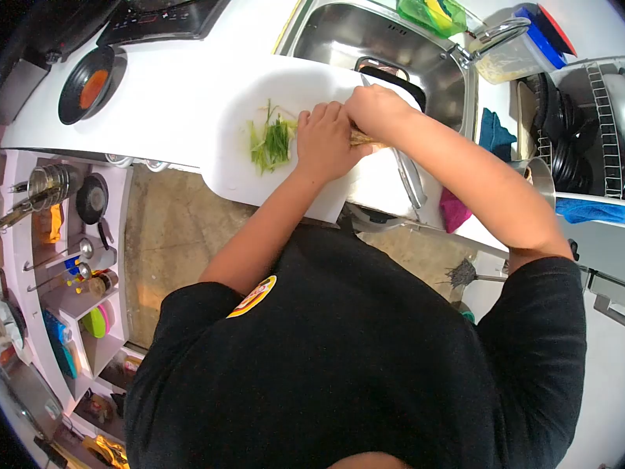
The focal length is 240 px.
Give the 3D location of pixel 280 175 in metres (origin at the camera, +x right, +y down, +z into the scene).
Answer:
(-0.052, -0.094, 0.369)

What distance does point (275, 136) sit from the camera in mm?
355

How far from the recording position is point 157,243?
3.522ft

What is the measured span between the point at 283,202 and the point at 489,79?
619mm

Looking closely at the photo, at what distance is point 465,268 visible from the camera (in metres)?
1.445

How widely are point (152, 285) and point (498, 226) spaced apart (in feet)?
5.078

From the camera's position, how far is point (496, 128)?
0.411 metres

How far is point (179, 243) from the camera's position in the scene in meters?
1.067

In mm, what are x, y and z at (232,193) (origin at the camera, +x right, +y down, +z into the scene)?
(-124, -63, 352)

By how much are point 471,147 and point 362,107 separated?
0.445 ft

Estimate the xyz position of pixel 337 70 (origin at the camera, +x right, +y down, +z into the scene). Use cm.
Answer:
(3.9, -29.5, 35.6)

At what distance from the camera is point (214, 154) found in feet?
1.117

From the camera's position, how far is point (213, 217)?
3.605 feet

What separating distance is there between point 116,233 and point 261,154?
48.26 inches

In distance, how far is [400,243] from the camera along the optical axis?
134.1cm

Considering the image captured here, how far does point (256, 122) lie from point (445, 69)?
1.804ft

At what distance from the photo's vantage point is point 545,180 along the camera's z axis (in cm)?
35.4

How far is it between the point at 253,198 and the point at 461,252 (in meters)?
1.657
